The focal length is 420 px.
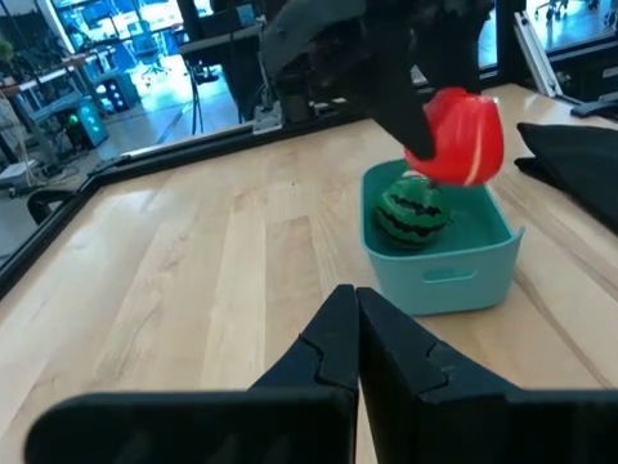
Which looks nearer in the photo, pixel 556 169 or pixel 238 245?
pixel 556 169

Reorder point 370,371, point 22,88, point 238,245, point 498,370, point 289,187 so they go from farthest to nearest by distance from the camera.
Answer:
1. point 22,88
2. point 289,187
3. point 238,245
4. point 498,370
5. point 370,371

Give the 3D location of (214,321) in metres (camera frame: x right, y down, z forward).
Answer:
(-0.077, 0.073, 0.341)

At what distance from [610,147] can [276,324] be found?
356 mm

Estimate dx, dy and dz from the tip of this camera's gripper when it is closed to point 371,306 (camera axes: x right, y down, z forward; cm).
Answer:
(0.1, -0.4, -1.6)

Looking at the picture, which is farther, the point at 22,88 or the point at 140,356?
the point at 22,88

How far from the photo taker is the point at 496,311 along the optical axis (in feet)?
0.903

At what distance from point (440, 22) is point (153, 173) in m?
0.568

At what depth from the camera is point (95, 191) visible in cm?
70.7

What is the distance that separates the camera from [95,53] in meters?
4.274

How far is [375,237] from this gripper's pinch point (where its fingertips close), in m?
0.237

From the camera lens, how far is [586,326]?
0.808ft

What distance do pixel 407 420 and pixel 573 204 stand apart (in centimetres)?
36.7

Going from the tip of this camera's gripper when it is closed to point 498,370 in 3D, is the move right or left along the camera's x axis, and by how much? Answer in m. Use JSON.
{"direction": "right", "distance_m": 0.097}

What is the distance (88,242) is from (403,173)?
0.405 metres

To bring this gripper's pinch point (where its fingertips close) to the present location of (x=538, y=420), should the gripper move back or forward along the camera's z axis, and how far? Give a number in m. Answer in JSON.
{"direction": "back", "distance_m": 0.074}

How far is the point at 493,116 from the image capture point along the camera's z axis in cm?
24.9

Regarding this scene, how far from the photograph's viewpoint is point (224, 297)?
368mm

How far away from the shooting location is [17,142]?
4096mm

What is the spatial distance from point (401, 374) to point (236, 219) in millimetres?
439

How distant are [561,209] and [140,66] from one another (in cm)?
496.4

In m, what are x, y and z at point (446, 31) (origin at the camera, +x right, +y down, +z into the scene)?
(0.090, -0.131, 0.269)

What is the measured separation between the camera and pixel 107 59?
4.347 meters

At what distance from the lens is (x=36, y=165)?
4.050m

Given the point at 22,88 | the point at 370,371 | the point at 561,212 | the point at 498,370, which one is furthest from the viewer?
the point at 22,88

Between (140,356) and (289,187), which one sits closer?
(140,356)

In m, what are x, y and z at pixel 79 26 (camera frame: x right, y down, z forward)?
(-2.274, -2.033, 4.175)
